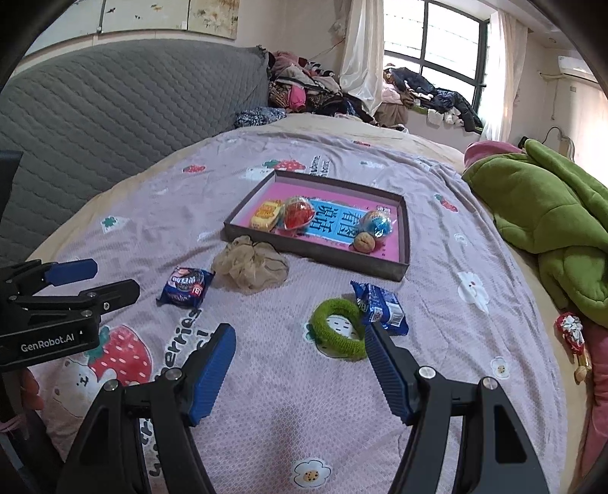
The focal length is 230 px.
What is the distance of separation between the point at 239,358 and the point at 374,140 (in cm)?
112.1

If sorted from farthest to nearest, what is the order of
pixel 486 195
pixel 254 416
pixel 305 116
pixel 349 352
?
pixel 305 116
pixel 486 195
pixel 349 352
pixel 254 416

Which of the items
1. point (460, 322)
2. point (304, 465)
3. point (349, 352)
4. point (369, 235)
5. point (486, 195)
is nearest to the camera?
point (304, 465)

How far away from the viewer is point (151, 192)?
48.1cm

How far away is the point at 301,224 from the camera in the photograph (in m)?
0.369

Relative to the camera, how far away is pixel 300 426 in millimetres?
172

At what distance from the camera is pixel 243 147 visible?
70.5 centimetres

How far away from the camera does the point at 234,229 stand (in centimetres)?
35.9

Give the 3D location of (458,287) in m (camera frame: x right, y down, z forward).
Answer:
(0.253, 0.035, 0.314)

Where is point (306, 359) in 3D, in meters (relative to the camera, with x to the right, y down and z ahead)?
(0.005, 0.095, 0.224)

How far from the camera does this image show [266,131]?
35.85 inches

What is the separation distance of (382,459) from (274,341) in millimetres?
167

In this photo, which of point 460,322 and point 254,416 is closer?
point 254,416

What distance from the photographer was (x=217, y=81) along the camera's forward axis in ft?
2.897

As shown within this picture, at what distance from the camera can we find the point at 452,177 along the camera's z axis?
24.93 inches

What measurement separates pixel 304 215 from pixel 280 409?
281 millimetres

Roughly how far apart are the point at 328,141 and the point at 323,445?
2.909 ft

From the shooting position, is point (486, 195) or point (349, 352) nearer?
point (349, 352)

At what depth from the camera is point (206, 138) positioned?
36.68 inches

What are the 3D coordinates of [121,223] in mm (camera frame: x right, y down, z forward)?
(-385, -91, 384)

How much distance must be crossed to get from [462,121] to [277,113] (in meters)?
2.199

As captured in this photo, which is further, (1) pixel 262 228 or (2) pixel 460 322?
(1) pixel 262 228

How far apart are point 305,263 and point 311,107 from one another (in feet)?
5.661
